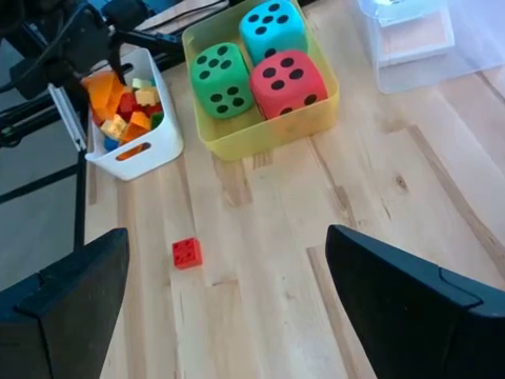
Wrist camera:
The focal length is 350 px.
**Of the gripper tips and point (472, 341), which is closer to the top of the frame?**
The gripper tips.

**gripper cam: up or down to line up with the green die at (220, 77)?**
Up.

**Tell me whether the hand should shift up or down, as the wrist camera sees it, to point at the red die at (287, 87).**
Up.

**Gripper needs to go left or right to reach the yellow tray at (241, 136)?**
Right.

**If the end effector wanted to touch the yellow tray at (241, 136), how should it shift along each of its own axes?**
39 millimeters to the right, 40 millimeters down, 355 millimeters forward.

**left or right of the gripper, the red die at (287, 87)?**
Right.

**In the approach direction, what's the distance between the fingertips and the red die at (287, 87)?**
339 millimeters.

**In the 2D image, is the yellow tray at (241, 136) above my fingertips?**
Yes.

